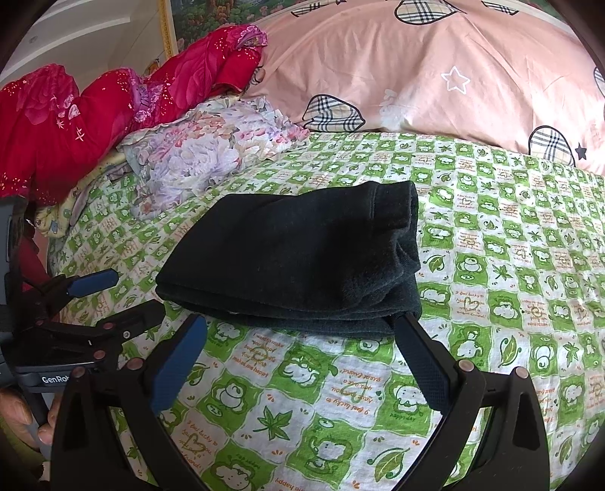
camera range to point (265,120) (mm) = 544
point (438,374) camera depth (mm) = 66
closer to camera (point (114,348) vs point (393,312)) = point (114,348)
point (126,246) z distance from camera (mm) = 341
